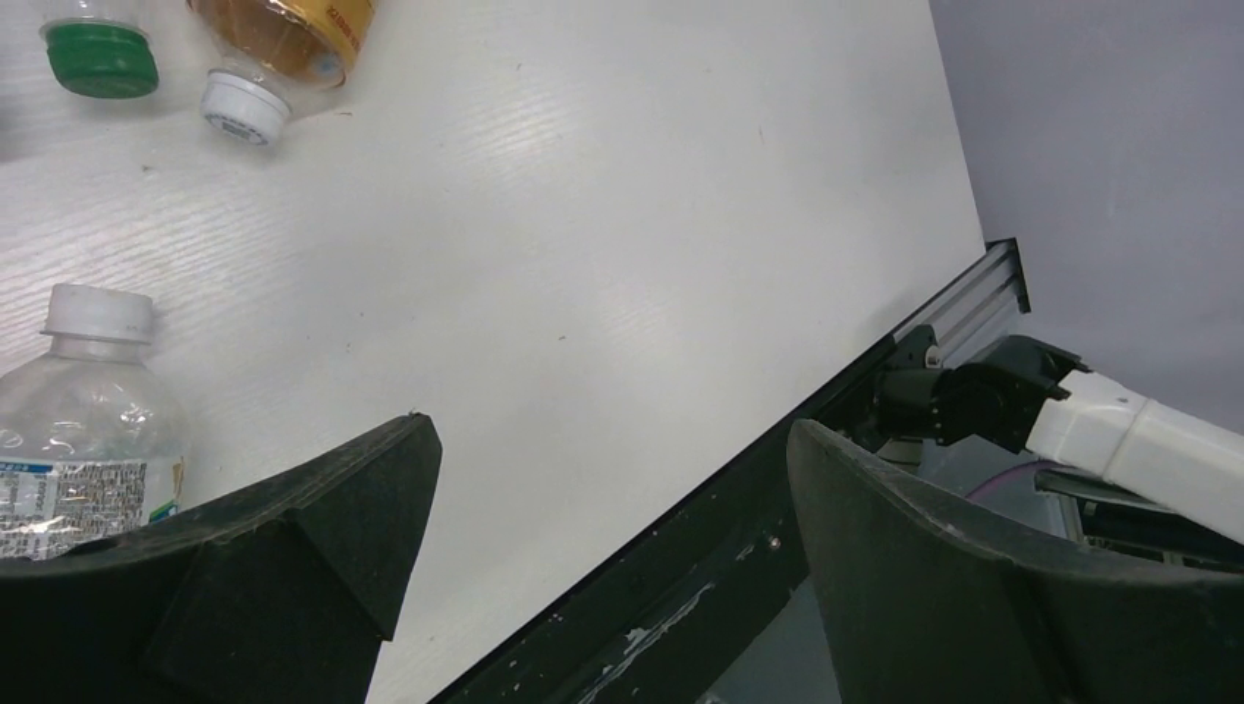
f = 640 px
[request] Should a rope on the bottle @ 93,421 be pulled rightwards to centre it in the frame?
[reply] Yes
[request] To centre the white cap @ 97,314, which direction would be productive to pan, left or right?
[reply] Left
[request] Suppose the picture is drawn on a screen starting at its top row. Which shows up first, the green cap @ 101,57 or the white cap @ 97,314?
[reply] The green cap
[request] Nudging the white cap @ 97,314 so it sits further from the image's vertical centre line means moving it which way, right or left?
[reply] Left
